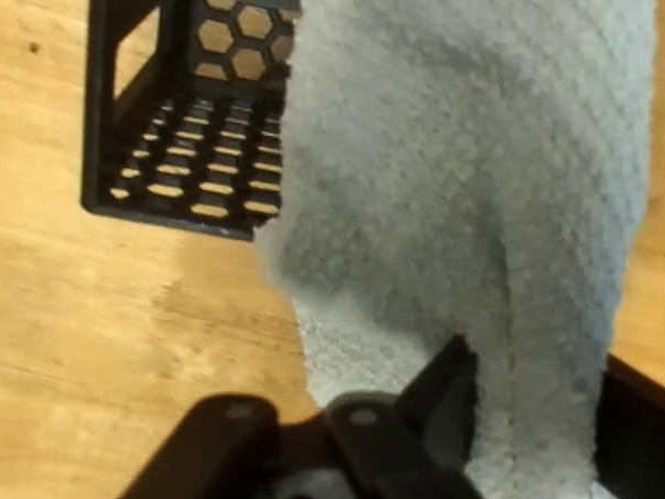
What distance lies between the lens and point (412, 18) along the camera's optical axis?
0.467ft

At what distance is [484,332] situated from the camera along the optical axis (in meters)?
0.151

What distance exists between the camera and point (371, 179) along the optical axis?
0.155 m

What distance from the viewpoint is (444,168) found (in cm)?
14.7

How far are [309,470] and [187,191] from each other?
0.547 feet

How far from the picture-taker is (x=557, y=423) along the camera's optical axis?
0.472ft

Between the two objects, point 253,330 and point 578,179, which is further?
point 253,330

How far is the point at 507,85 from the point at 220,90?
0.770 ft

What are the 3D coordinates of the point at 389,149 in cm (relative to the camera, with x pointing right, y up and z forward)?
(1.1, 1.9, 15.2)

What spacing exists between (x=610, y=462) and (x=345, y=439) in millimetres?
56

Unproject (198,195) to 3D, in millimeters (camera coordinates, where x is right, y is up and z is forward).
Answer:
(-43, 17, 265)

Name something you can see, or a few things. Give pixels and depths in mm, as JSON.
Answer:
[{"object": "cloth", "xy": [473, 92], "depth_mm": 141}]

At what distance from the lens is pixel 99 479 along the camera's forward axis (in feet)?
1.500

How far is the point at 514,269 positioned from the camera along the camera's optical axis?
141 mm

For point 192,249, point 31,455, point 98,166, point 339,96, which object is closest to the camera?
point 339,96

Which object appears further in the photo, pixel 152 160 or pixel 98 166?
pixel 152 160

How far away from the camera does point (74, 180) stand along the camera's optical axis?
0.379 m
